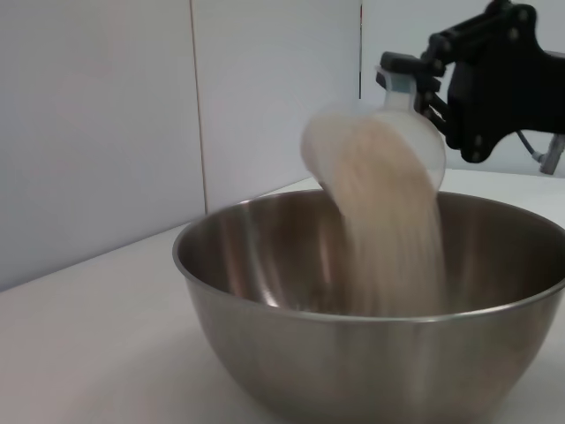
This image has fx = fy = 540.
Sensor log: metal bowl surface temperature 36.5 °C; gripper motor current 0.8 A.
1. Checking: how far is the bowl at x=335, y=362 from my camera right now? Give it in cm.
About 22.2 centimetres.
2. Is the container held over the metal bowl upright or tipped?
It is tipped over, with its contents pouring out.
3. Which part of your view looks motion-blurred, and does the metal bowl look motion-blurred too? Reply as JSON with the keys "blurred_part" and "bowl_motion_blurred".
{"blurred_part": "the pale material being poured", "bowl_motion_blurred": false}
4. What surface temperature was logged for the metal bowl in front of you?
36.5 °C
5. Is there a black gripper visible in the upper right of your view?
Yes, there is.
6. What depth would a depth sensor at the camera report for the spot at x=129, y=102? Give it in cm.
About 56.0 centimetres.
